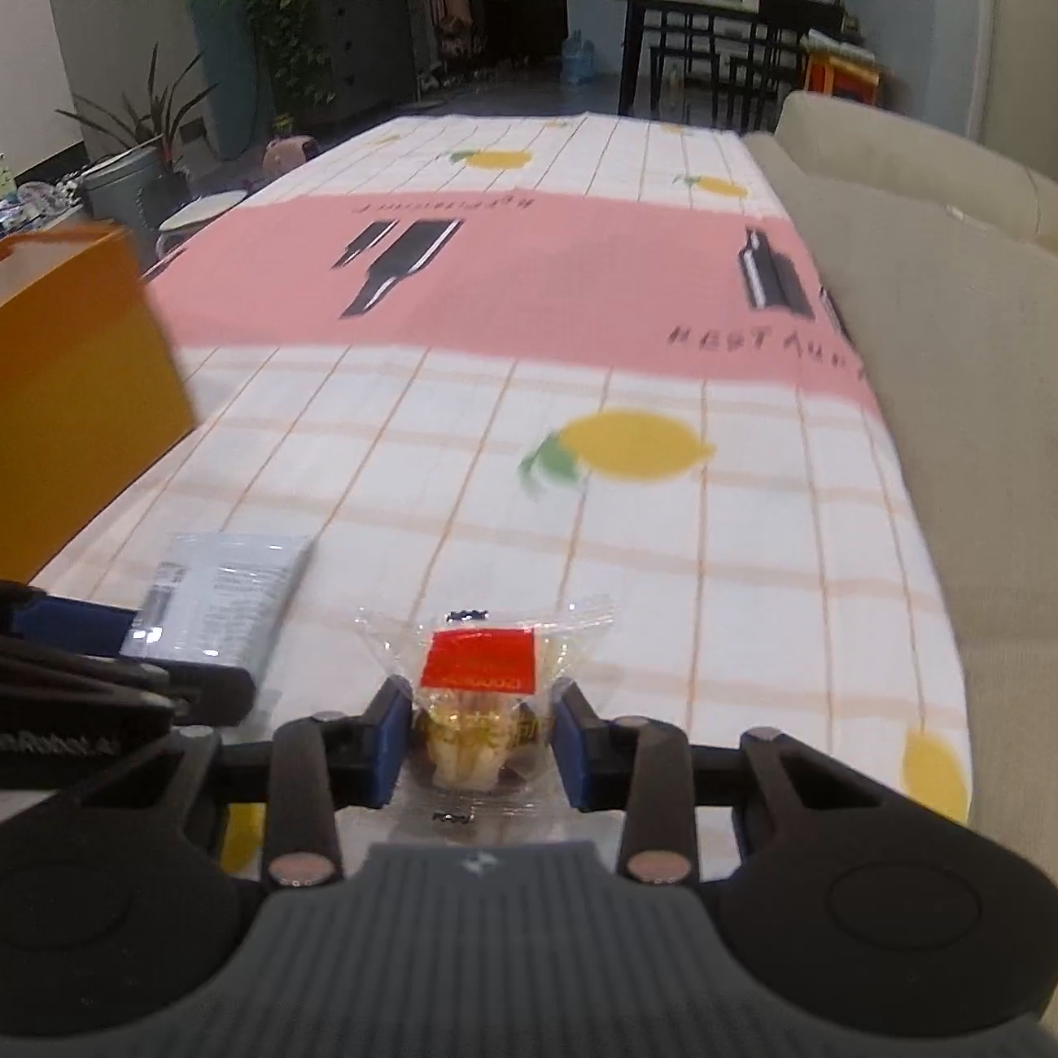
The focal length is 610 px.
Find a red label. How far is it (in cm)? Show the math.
Pixel: (480, 676)
Opposite edges: (426, 655), (537, 662)
Apparent span = sqrt((537 - 426)^2 + (662 - 655)^2) = 111 px
Physical span: about 2.2 cm
Distance from the camera = focal length * physical span / apparent span = 610 * 2.2 / 111 = 12.1 cm
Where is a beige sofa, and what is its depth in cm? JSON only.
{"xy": [981, 367], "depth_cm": 27.5}
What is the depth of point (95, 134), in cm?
136.8
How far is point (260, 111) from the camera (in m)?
2.15
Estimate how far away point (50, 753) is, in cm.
9.6
